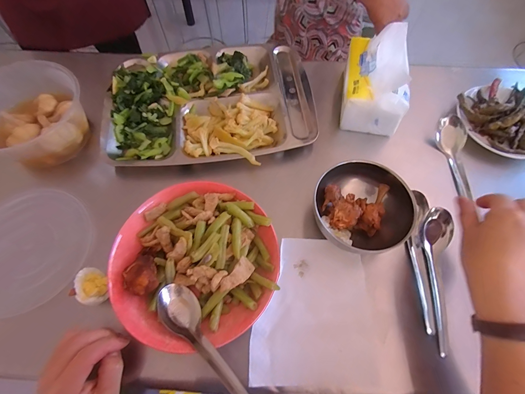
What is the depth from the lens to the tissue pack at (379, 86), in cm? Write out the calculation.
Edges: (392, 22), (380, 135)
Physical size parallel to the image plane ≈ 18.4 cm
Apparent size = √((392 - 380)² + (135 - 22)²) = 114 px
Focal length ≈ 270 px
Distance = focal length × physical size / apparent size = 270 × 18.4 / 114 = 43.6 cm
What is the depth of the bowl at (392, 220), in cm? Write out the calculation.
Edges: (313, 205), (417, 206)
Physical size parallel to the image plane ≈ 14.1 cm
Apparent size = √((417 - 313)² + (206 - 205)²) = 104 px
Distance = focal length × physical size / apparent size = 270 × 14.1 / 104 = 36.6 cm
